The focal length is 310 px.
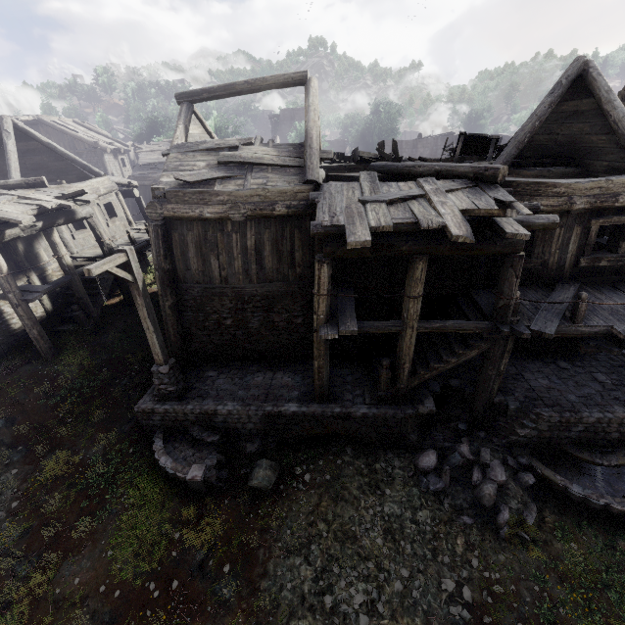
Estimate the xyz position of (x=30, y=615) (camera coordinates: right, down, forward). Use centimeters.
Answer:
(-610, 656, 679)

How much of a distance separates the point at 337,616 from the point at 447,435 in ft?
17.2

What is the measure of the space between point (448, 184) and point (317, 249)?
12.8ft

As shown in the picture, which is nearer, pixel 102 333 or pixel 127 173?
pixel 102 333

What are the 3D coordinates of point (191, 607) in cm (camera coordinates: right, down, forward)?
(-262, 639, 679)

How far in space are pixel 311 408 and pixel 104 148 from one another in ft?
115

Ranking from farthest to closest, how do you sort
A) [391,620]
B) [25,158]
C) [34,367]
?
[25,158]
[34,367]
[391,620]

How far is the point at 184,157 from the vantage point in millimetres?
9964

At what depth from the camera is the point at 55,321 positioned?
46.0 feet

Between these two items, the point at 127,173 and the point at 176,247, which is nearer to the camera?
the point at 176,247

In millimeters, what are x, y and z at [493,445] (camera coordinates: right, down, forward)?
(5118, 3755, 8888)

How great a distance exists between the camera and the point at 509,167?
10695mm

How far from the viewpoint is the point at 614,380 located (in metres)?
9.46

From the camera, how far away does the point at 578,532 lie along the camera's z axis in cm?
745

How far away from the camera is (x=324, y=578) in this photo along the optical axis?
23.2ft

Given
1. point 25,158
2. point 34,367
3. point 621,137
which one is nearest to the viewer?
point 621,137

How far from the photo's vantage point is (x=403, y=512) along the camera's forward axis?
800 cm

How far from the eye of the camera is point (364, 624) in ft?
21.2

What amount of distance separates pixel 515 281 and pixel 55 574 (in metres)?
12.9

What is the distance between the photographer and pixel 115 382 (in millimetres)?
11983

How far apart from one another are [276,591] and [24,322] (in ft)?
38.4

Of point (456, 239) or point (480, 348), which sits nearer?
point (456, 239)

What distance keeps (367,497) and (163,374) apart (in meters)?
6.81
